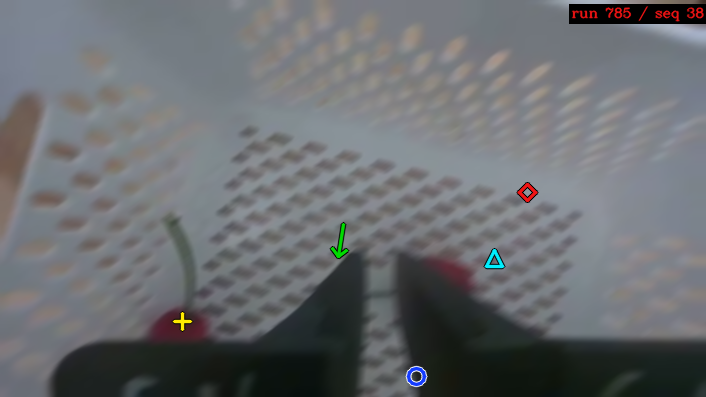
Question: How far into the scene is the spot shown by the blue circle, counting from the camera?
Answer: Maybe 84 mm.

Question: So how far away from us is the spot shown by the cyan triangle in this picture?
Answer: Maybe 152 mm.

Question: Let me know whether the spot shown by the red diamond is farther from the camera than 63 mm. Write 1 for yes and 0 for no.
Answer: 1

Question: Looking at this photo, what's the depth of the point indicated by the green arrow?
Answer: It's 146 mm away.

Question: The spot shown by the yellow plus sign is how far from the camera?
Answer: 136 mm.

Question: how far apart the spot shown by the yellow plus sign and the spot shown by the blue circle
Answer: My estimate is 96 mm.

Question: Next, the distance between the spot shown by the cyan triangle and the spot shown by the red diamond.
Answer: Just about 31 mm.

